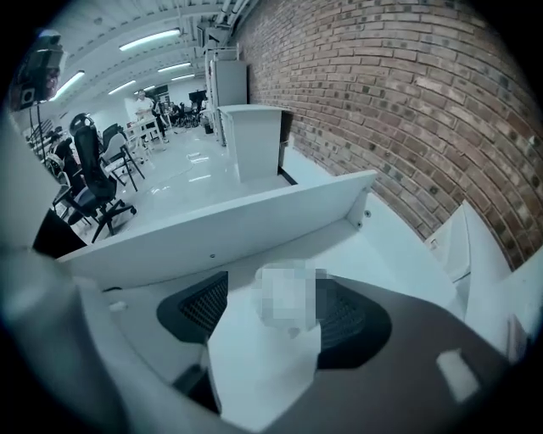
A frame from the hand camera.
- the spot at pixel (x=336, y=247) camera depth (inches): 9
- depth at the spot at pixel (x=319, y=122) (inches): 33
- viewer distance to the spot at pixel (x=339, y=192) (inches): 7
- the spot at pixel (x=192, y=247) depth (from camera) (inches): 5
- nearest to cam (the spot at pixel (x=165, y=179)|the spot at pixel (x=291, y=197)): spot at pixel (x=291, y=197)
- d(the spot at pixel (x=165, y=179), the spot at pixel (x=339, y=192)) (inches): 85
- depth to the spot at pixel (x=355, y=208) (inches): 10
- distance between the spot at pixel (x=192, y=247) and the spot at pixel (x=291, y=197) (inches): 5
